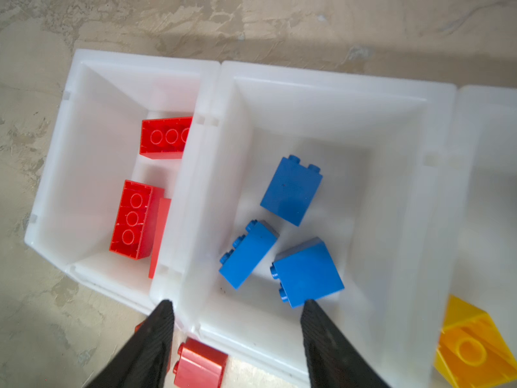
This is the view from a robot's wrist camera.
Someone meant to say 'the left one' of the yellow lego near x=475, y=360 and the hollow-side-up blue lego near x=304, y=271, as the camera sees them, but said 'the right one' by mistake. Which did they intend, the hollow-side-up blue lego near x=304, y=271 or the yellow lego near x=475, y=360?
the hollow-side-up blue lego
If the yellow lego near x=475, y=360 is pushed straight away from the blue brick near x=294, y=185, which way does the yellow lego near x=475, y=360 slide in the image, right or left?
right
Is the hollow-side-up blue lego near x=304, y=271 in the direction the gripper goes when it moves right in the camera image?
yes
